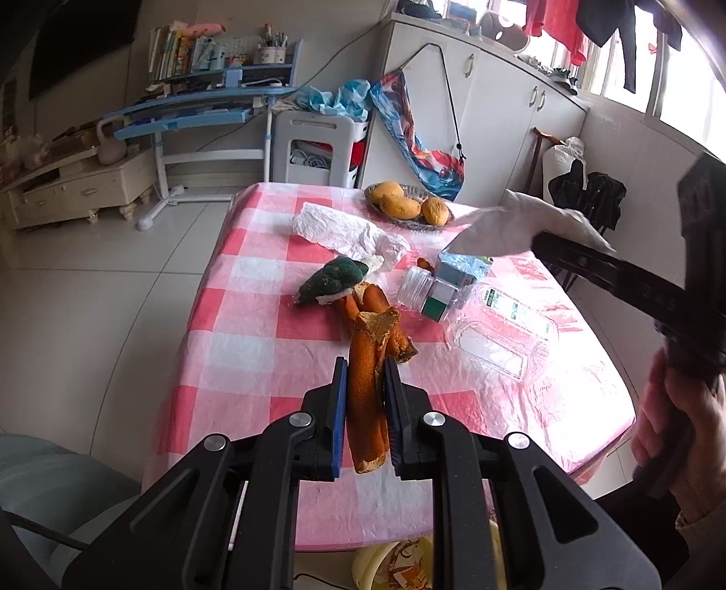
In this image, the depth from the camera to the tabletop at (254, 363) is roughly 202 millimeters.
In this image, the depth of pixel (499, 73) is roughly 869 millimeters.
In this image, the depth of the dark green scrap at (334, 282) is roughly 237 millimeters.
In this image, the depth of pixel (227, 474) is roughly 57 millimeters.
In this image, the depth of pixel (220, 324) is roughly 220 millimeters.
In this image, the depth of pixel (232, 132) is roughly 1126 millimeters.
